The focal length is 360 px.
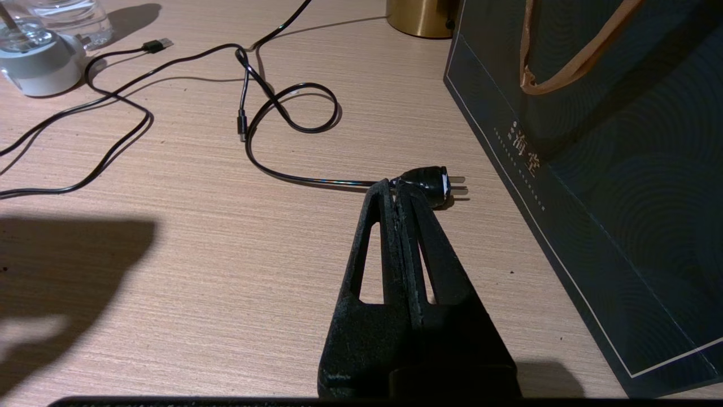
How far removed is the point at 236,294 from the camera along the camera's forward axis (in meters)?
0.236

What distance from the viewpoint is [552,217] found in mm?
246

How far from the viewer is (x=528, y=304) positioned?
23.6 centimetres

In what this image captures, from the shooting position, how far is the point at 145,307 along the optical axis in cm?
22.9

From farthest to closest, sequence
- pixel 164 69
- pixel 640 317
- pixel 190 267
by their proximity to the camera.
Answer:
pixel 164 69
pixel 190 267
pixel 640 317

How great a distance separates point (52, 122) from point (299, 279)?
0.302m

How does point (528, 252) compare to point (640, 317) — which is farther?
point (528, 252)

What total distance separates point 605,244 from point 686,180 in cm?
5.9

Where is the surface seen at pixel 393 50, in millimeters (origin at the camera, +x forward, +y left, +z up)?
(434, -36, 185)

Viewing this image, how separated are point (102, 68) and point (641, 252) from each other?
1.703ft

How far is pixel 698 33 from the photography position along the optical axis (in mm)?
143

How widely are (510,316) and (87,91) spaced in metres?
0.451

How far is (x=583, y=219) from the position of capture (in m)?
0.219

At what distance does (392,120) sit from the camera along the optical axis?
0.352 meters

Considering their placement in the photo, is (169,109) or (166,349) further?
(169,109)

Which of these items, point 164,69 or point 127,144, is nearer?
point 127,144

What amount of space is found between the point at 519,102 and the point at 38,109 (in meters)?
0.445

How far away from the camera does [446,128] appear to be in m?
0.346

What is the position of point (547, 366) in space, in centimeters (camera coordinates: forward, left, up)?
(21.1, -10.8, -9.5)

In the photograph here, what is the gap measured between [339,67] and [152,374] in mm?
338

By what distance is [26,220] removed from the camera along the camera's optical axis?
10.66 inches

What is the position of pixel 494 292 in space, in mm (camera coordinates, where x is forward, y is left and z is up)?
(241, -87, -58)

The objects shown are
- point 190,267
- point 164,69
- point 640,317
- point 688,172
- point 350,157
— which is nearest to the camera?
point 688,172
